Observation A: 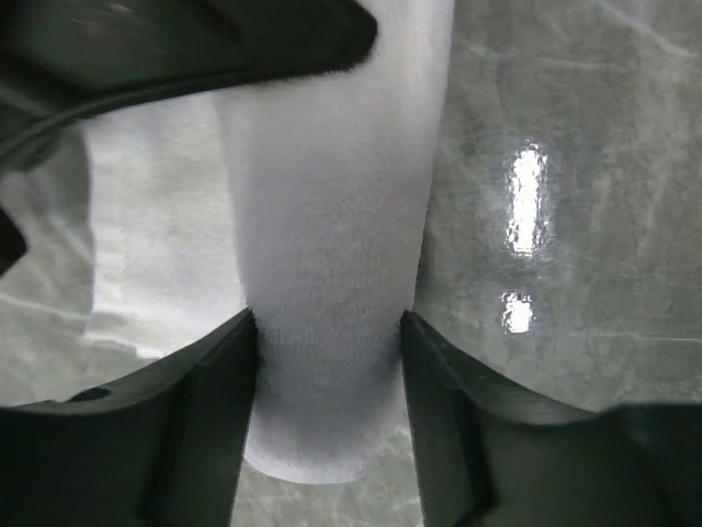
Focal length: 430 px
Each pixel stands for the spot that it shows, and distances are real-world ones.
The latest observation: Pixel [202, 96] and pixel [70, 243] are 0.097 meters apart.
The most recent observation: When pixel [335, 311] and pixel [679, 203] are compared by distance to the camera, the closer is pixel [335, 311].
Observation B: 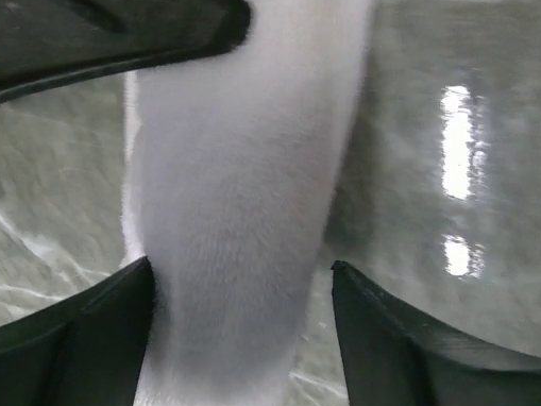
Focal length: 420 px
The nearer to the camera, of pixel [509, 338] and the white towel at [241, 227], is the white towel at [241, 227].
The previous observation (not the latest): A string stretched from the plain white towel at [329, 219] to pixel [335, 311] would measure 0.029 meters.
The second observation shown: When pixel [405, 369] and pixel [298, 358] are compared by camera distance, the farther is pixel [298, 358].
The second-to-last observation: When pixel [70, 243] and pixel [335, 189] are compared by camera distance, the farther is pixel [70, 243].
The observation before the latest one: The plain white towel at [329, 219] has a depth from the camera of 0.129 meters.
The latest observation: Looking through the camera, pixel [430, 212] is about 0.161 meters away.
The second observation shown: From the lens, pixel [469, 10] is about 0.139 meters away.
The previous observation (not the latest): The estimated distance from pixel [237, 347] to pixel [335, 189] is 0.053 meters.
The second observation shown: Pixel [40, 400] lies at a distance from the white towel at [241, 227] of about 0.078 meters.
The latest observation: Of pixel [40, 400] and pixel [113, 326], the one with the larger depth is pixel [113, 326].
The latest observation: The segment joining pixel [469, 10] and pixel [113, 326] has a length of 0.146 meters.
